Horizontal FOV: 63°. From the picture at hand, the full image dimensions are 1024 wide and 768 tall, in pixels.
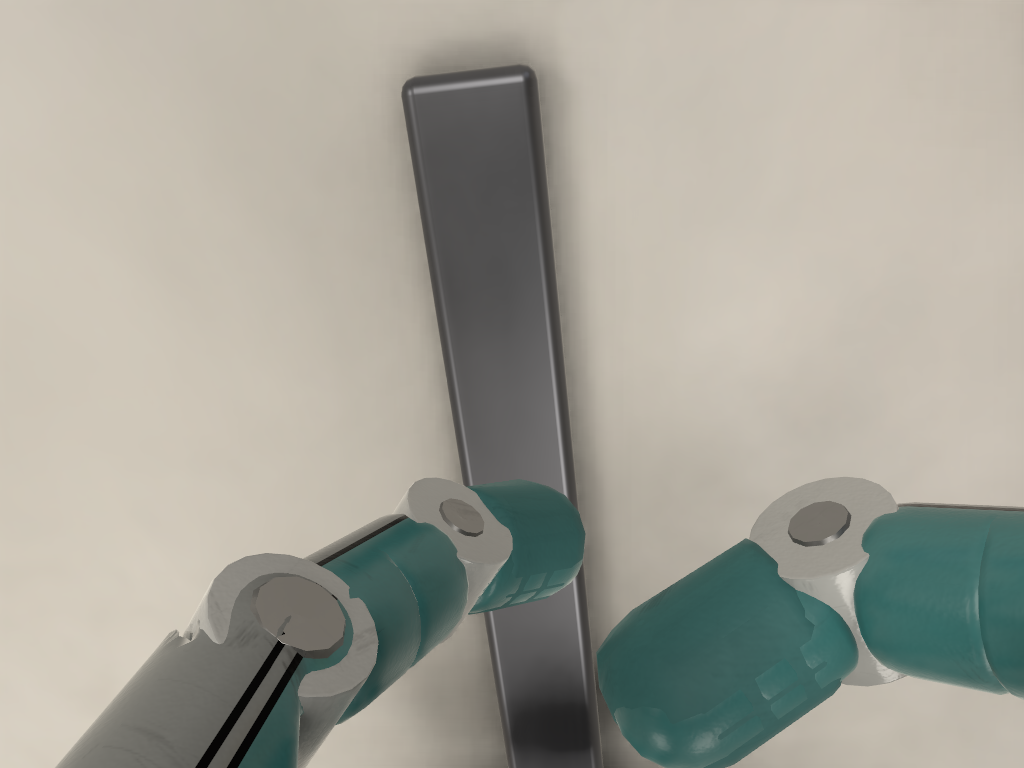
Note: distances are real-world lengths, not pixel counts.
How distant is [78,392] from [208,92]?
7.4 cm

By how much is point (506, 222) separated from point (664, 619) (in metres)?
0.091

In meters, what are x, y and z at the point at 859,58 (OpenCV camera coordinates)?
(0.063, -0.059, 0.152)

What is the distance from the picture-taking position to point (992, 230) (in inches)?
6.46

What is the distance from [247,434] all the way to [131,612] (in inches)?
2.48

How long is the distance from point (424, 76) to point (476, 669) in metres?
0.144

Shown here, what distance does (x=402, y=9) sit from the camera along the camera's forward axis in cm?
15.2

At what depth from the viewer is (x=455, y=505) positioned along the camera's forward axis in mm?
112

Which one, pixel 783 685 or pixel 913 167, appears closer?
pixel 783 685

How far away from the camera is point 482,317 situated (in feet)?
0.549

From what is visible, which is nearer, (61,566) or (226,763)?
(226,763)

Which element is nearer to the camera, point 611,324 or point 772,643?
point 772,643

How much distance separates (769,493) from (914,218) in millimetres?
66

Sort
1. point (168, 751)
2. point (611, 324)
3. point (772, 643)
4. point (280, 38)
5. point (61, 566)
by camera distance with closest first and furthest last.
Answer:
1. point (168, 751)
2. point (772, 643)
3. point (280, 38)
4. point (611, 324)
5. point (61, 566)

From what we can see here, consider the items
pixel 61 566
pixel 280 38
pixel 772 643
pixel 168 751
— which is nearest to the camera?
pixel 168 751

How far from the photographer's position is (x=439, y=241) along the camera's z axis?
16.1cm

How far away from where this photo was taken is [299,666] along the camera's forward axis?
0.249 feet

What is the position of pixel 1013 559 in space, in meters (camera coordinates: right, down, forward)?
(0.044, 0.015, 0.074)

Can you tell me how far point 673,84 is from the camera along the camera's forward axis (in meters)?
0.155

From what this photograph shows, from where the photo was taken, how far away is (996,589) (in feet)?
0.241

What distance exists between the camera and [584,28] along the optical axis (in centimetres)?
15.2

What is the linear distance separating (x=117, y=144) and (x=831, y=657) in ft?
0.504

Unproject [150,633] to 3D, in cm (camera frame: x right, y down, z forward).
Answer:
(-9.2, 6.4, 21.5)
